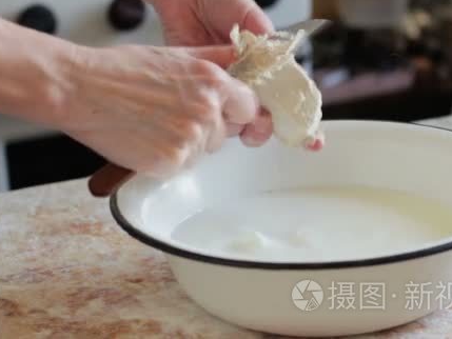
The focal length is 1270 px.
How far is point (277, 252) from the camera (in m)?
0.899
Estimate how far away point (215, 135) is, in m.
0.861
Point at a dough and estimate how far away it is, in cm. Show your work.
Location: (279, 83)
Endpoints: (236, 24), (313, 141)
Size in pixels = √((313 - 236)² + (141 - 24)²) = 140 px
Actual size ≈ 10.0 cm
Distance = focal length · actual size / size in pixels = 1270 · 10.0 / 140 = 90.7 cm
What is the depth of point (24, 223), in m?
1.055
